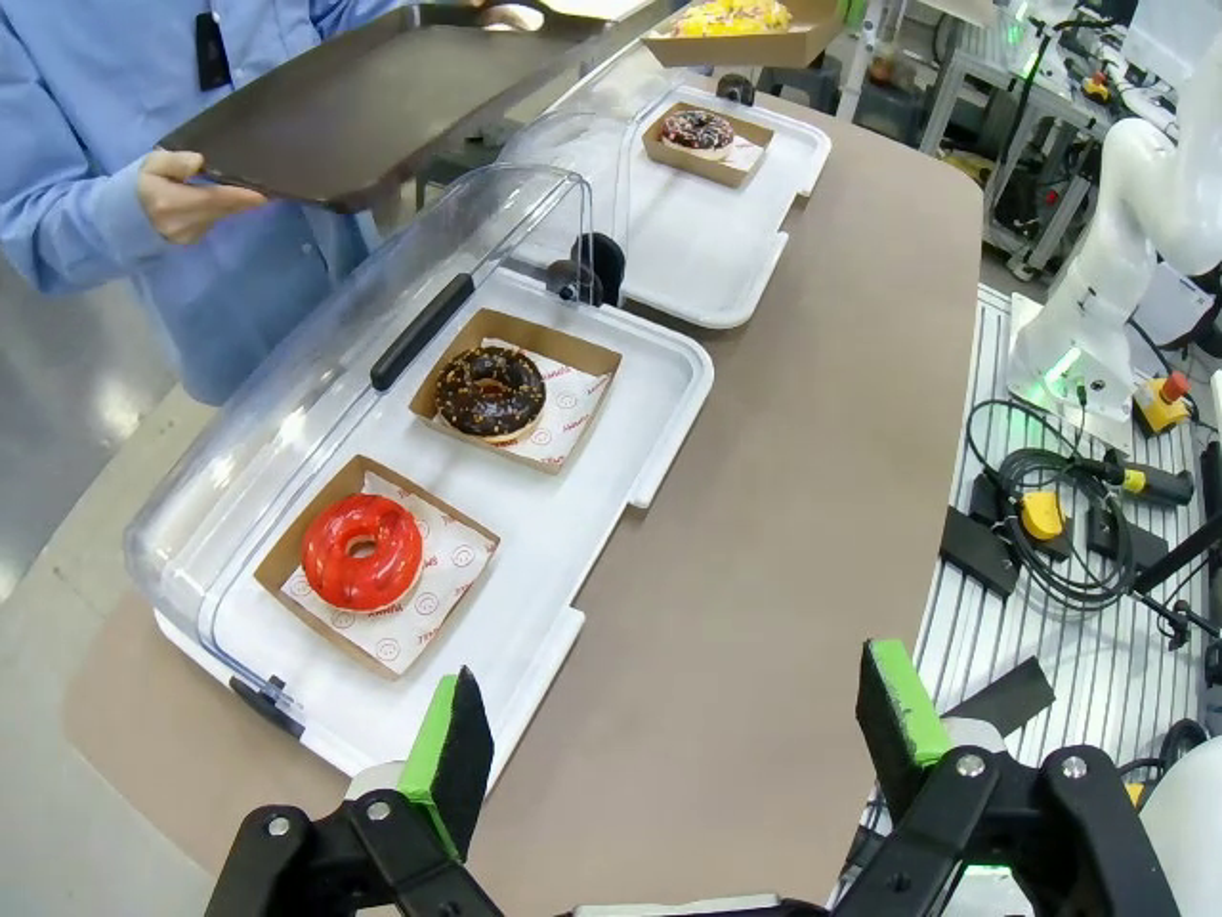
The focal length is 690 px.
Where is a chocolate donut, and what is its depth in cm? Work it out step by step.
Position in the image: (489, 390)
Edge pixels: (438, 393), (545, 393)
Size in the image = 545 - 438 = 107 px
Real size: about 9.0 cm
Depth = focal length * real size / size in the image = 690 * 9.0 / 107 = 58.0 cm
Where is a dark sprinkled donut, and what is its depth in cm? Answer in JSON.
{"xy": [694, 128], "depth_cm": 80.7}
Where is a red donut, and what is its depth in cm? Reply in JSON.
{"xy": [363, 549], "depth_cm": 49.3}
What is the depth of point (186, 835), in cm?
38.4
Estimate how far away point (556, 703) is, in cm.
46.9
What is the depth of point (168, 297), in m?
0.55
